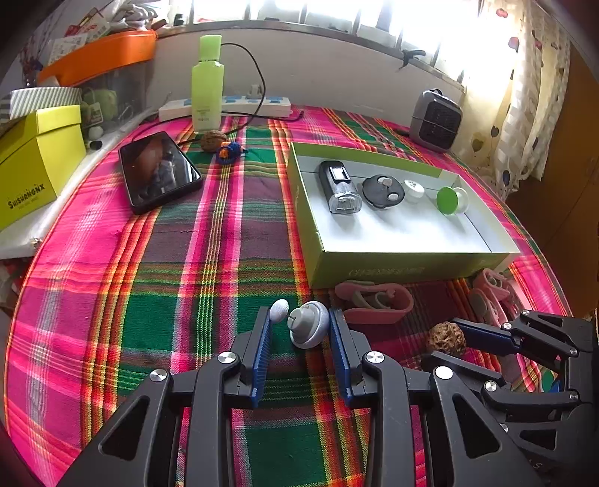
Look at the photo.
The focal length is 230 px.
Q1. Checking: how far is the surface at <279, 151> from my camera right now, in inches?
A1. approximately 10.4in

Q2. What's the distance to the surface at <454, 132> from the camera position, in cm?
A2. approximately 37.2cm

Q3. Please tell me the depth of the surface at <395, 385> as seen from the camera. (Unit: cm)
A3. approximately 6.1cm

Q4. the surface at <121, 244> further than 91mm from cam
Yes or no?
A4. yes

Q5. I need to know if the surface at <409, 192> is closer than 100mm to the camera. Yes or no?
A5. no

